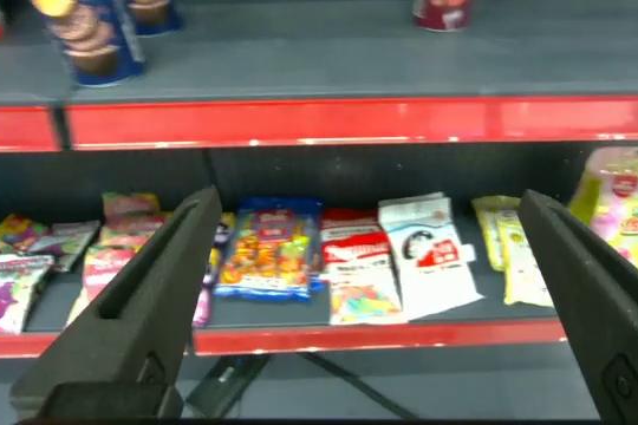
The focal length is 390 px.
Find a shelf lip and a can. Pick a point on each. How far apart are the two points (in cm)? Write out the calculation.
Shelf lip: at (599, 117), depth: about 35.6 cm
Can: at (90, 25), depth: about 33.5 cm
Difference in the image plane: about 46.3 cm
Depth difference = 35.6 - 33.5 = 2.1 cm
Straight-line distance = sqrt(difference in the image plane^2 + depth difference^2) = sqrt(46.3^2 + 2.1^2) = 46.3 cm
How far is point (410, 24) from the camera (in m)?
0.485
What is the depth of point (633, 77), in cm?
37.1
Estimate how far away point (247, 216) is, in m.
0.760
